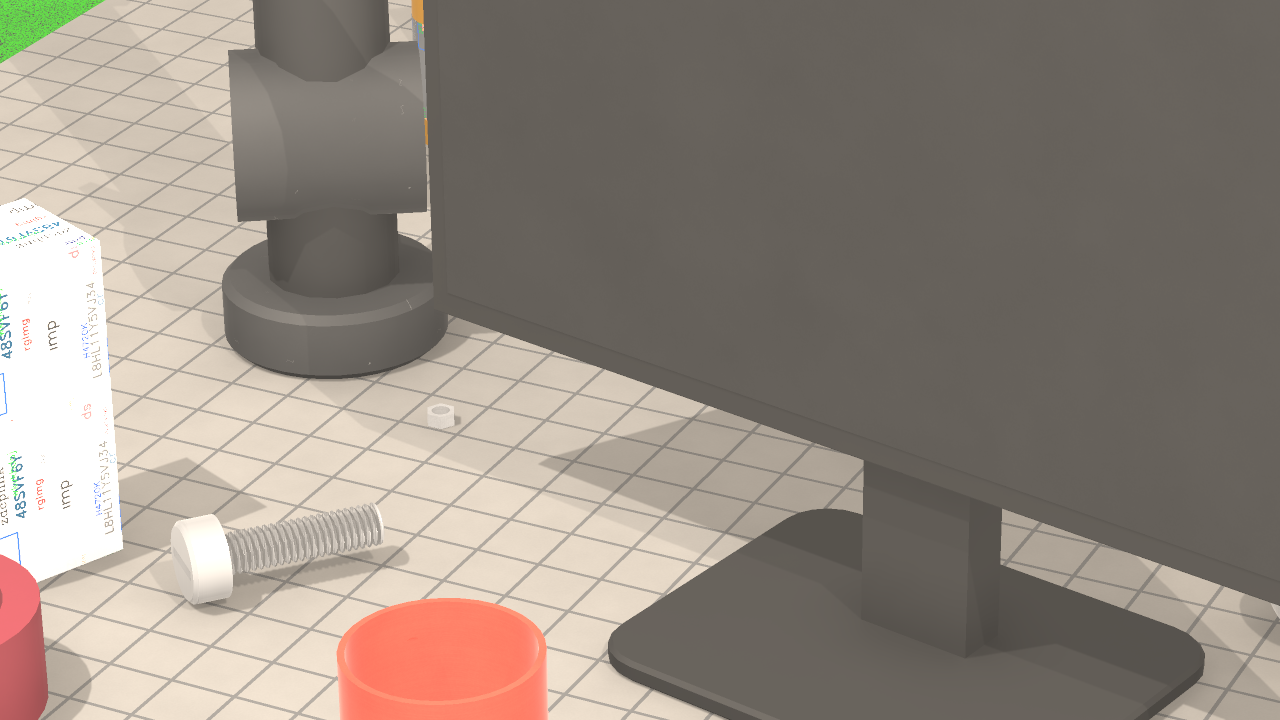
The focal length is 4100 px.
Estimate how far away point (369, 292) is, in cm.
203.4
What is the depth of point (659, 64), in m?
1.73
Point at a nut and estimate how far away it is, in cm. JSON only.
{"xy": [440, 416], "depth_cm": 197.4}
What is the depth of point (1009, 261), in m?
1.65
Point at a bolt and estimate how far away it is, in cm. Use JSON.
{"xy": [263, 546], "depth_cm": 182.8}
